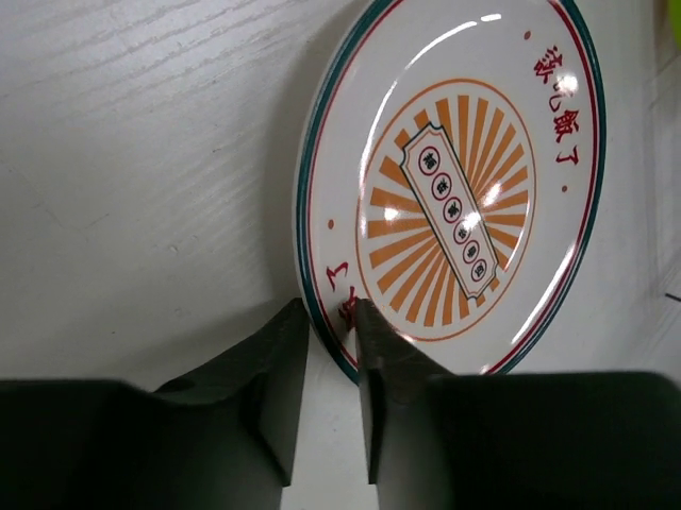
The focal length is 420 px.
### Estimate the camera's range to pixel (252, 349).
approximately 9.5 centimetres

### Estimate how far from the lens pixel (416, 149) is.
approximately 15.7 centimetres

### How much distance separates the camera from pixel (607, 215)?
approximately 26.4 centimetres

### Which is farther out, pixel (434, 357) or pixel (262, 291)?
pixel (434, 357)

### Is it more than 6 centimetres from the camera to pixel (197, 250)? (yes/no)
yes

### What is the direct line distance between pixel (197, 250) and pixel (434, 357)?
approximately 11.7 centimetres

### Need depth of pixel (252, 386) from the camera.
approximately 7.6 centimetres

